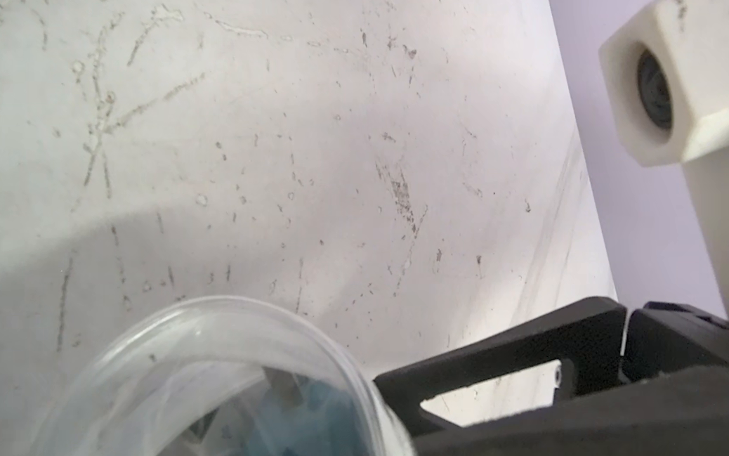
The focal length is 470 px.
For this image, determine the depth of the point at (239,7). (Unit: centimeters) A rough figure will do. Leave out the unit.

17

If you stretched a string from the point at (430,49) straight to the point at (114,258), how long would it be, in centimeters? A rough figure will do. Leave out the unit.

21

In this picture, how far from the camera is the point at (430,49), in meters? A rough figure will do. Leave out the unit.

0.27

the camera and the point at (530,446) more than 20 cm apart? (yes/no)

No

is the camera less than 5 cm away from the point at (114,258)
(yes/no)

No

